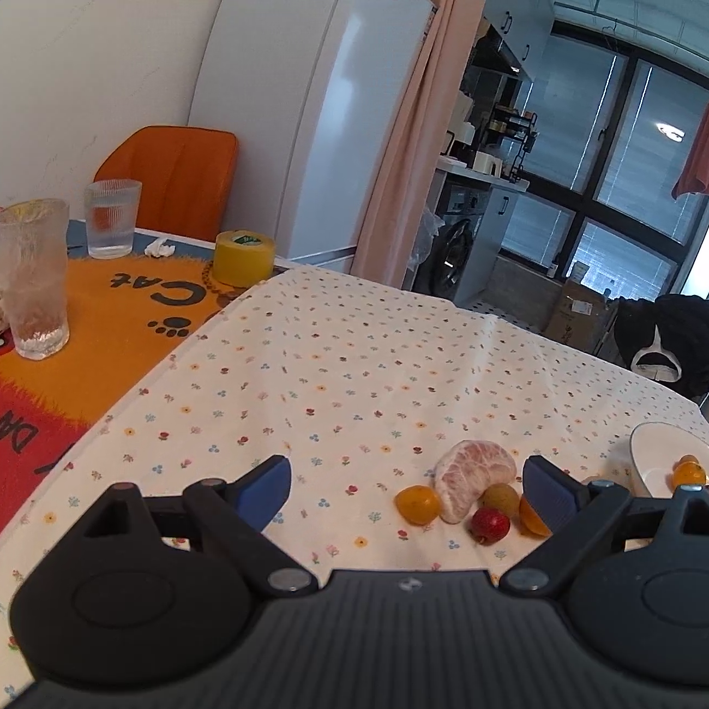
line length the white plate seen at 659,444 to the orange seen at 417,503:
0.30 m.
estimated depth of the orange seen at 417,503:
0.24 m.
